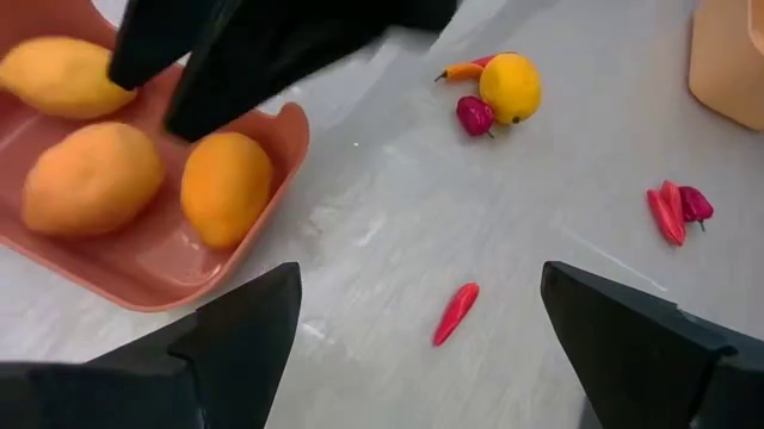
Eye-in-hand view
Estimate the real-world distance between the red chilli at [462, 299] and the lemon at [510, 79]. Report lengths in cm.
19.6 centimeters.

